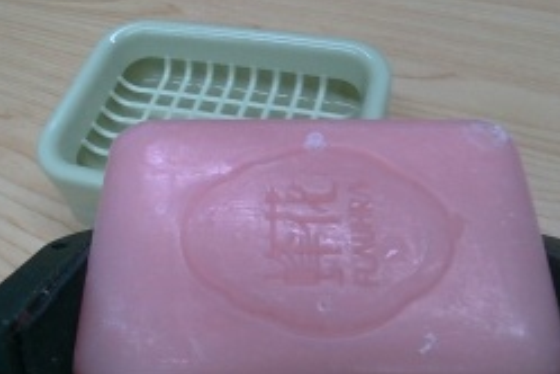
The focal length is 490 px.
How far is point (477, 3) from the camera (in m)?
0.239
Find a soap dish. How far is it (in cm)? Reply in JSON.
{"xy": [165, 70], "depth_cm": 21.0}
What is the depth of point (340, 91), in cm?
19.3
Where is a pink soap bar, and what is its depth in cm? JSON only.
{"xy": [318, 287], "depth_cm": 7.2}
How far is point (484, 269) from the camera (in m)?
0.073
